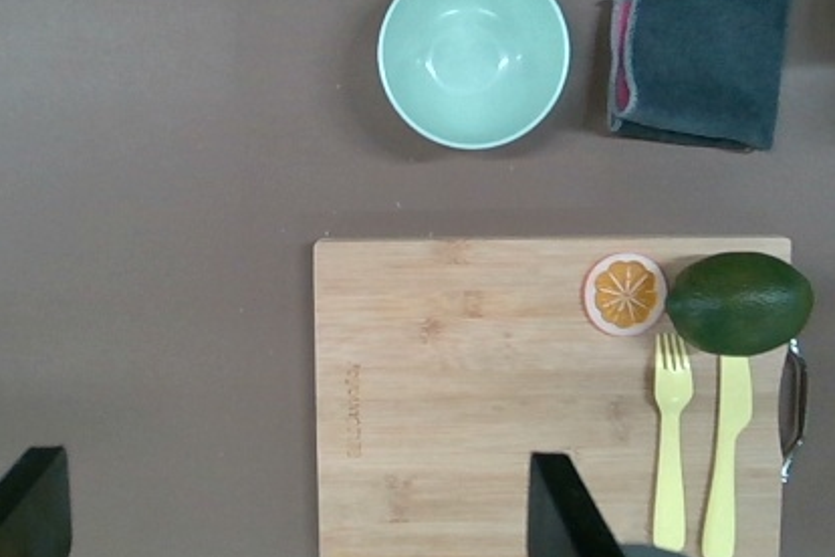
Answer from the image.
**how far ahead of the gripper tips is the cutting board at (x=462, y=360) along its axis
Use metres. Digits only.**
0.374

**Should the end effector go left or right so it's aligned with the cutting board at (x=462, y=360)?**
right

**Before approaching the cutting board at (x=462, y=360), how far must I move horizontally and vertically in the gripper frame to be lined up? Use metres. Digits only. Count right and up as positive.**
0.088, -0.106

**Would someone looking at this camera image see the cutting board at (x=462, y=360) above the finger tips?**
yes

